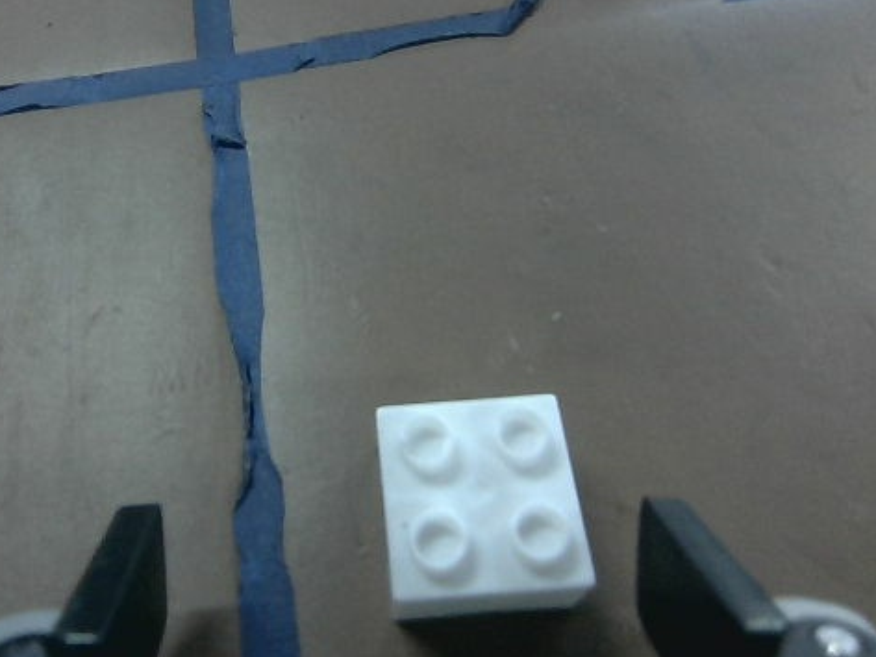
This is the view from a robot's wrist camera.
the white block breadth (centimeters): 3.1
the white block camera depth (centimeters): 14.0
